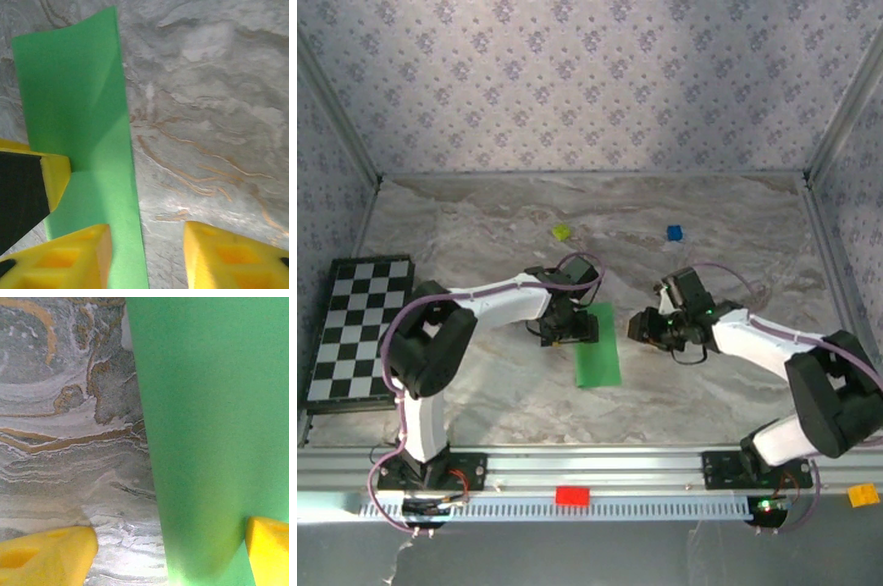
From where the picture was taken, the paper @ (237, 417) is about 7.6 cm away.
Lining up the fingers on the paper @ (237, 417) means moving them 2.3 cm right and 4.6 cm up.
